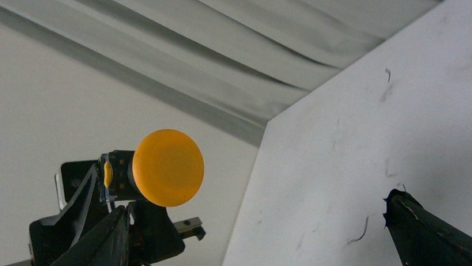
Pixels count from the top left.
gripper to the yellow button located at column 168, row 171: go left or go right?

left

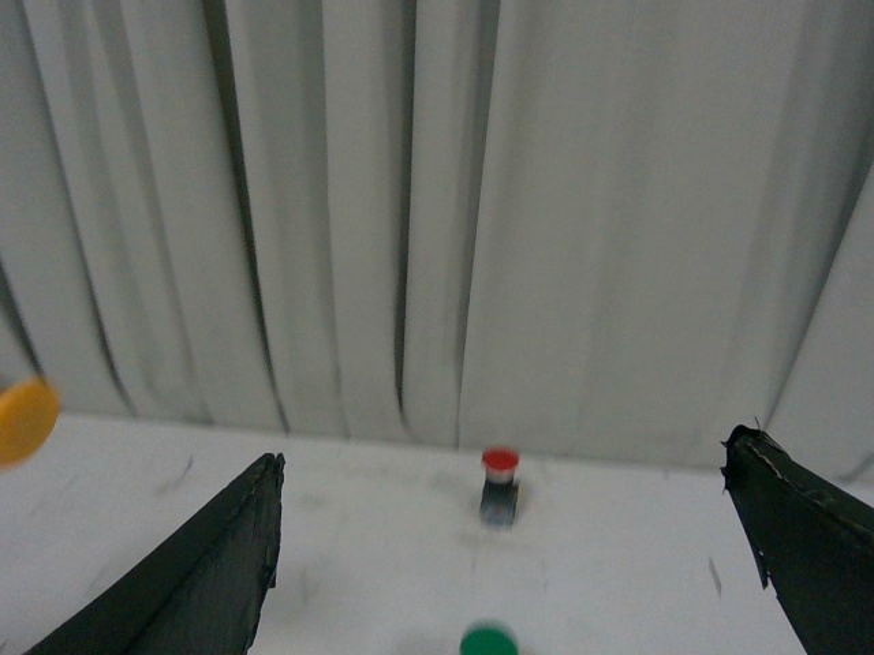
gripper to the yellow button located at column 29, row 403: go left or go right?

left

